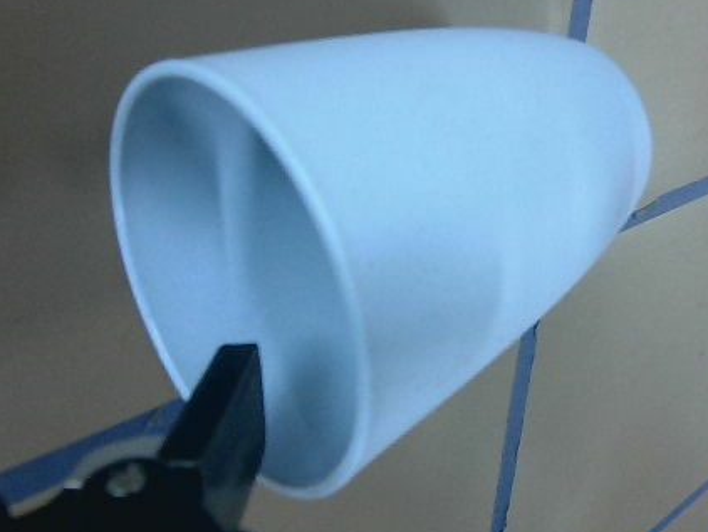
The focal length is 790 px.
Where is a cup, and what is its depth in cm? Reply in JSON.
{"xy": [368, 205], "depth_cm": 12.2}
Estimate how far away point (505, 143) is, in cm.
14.7
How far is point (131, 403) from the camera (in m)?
0.185
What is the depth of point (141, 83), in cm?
14.0
